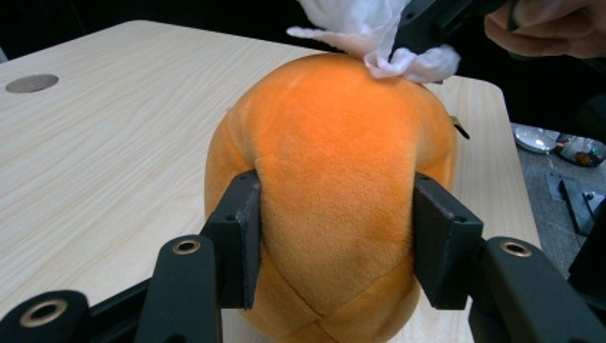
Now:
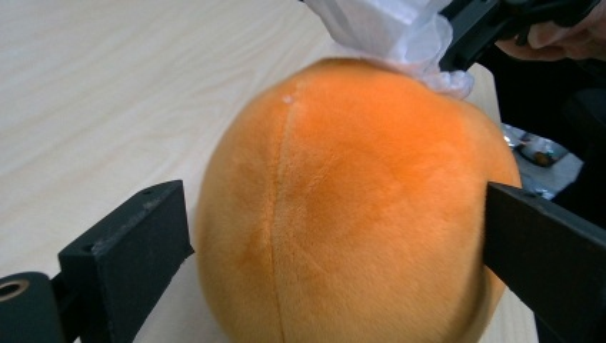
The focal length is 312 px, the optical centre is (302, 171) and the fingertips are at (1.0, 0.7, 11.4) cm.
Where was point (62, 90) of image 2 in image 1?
[106, 164]
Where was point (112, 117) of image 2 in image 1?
[148, 183]
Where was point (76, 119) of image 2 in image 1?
[119, 188]
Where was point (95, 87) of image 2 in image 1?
[132, 158]
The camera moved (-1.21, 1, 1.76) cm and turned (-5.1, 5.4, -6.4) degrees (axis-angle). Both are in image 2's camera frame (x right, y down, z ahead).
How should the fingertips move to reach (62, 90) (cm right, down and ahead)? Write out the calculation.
Match in image 1: (106, 164)
Lens distortion: small
With the camera's turn undone = (106, 164) rotated by (5.1, -5.4, 6.4) degrees = (64, 109)
Parallax in y = 109 − 90 = 19 px
Pixels from centre = 109 − 171 = -62 px
Depth = (focal length × move down − pixels from centre × move ahead) ÷ parallax = (312 × 1 − (-62) × 1.76) ÷ 19 = (312 − (-109.12)) ÷ 19 = 421.12 ÷ 19 = 22.2 cm
Right of the camera ≈ -17.4 cm
Down from the camera ≈ -5.9 cm
From the fingertips = (right, down, depth) − fingertips = (-17.4, -5.9, 22.2) − (1.0, 0.7, 11.4) = (-18.4, -6.6, 10.8) cm
Would closing now pinch that exact spot? no
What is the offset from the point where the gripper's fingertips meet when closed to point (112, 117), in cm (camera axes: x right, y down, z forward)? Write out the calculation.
Match in image 1: (148, 183)
Lens distortion: small
With the camera's turn undone = (148, 183) rotated by (5.1, -5.4, 6.4) degrees = (110, 135)
Parallax in y = 135 − 117 = 18 px
Pixels from centre = 135 − 171 = -36 px
Depth = (focal length × move down − pixels from centre × move ahead) ÷ parallax = (312 × 1 − (-36) × 1.76) ÷ 18 = (312 − (-63.36)) ÷ 18 = 375.36 ÷ 18 = 20.9 cm
Right of the camera ≈ -13.0 cm
Down from the camera ≈ -3.6 cm
From the fingertips = (right, down, depth) − fingertips = (-13.0, -3.6, 20.9) − (1.0, 0.7, 11.4) = (-14.0, -4.3, 9.5) cm
Would closing now pinch that exact spot? no
